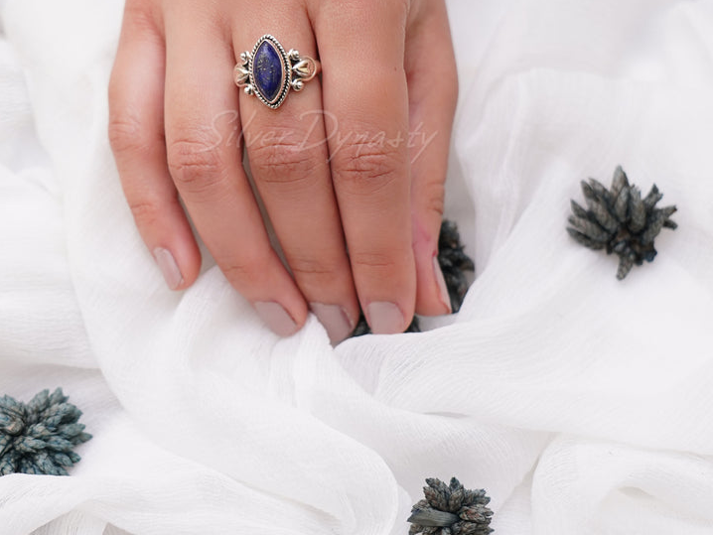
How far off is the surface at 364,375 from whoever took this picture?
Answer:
Somewhere near 11.3 in.
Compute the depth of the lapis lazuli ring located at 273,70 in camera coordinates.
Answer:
11.3 in or so.
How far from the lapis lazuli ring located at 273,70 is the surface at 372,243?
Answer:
Estimated: 1.7 in.
